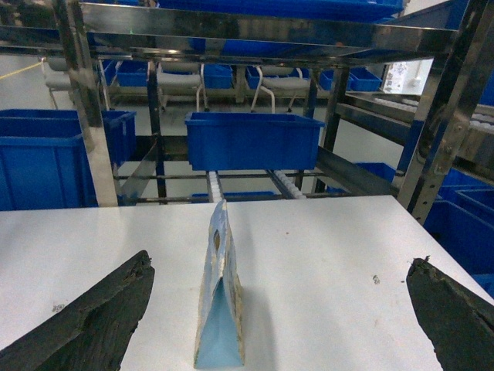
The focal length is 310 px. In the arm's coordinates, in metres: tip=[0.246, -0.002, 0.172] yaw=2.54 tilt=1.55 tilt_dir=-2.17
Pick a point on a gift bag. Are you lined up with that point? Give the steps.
Gift bag: at (219, 305)
Going straight down, the gripper lands: below the image
Error right in the image ~ -0.039 m
Error up in the image ~ 0.125 m
Image right, in the arm's axes = (cos(yaw), sin(yaw)) = (cos(2.54), sin(2.54)) = (-0.824, 0.566)
Image up, in the arm's axes = (-sin(yaw), cos(yaw)) = (-0.566, -0.824)
Move = error right * image right + error up * image up = -0.039 * (-0.824, 0.566) + 0.125 * (-0.566, -0.824) = (-0.039, -0.125) m
New position = tip + move = (0.246, -0.002) + (-0.039, -0.125) = (0.207, -0.127) m
Length of the move = sqrt((-0.039)**2 + (-0.125)**2) = 0.131 m
Lined up (within 0.02 m)? 0.131 >= 0.02, so no
